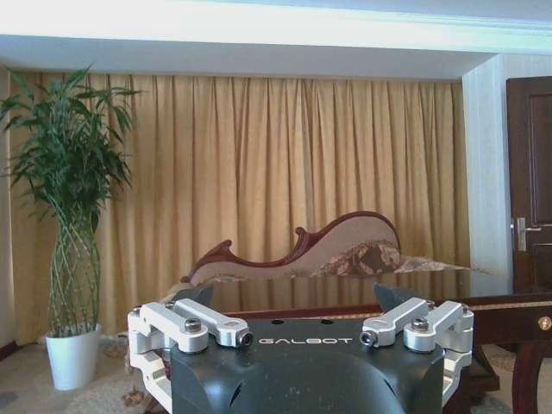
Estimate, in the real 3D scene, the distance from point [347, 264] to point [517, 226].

1269 millimetres.

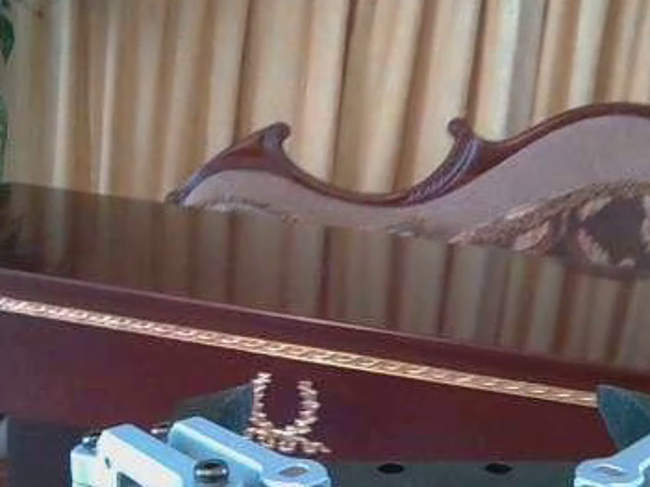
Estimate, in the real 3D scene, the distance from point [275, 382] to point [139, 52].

2489 millimetres.

